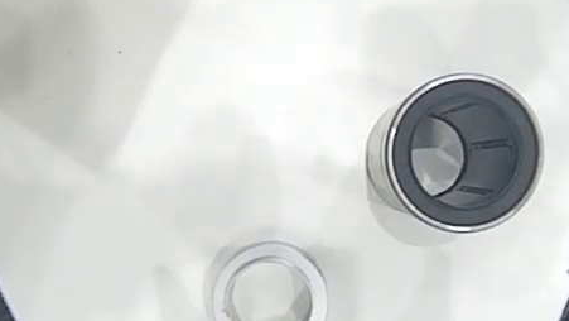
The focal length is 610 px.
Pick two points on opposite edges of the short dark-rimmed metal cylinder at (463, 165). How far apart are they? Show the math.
Actual span ≈ 5.1 cm
Endpoints: (410, 94), (504, 219)
Span in pixels = √((504 − 410)² + (219 − 94)²) = 156 px
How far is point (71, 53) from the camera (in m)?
0.265
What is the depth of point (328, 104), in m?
0.262
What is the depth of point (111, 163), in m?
0.268
